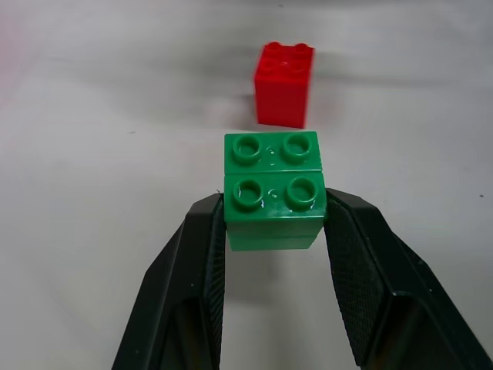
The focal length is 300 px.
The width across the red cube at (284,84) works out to 3 cm.
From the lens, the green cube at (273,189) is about 10 cm away.
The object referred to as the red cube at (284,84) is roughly 5 cm long.
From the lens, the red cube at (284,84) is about 16 cm away.
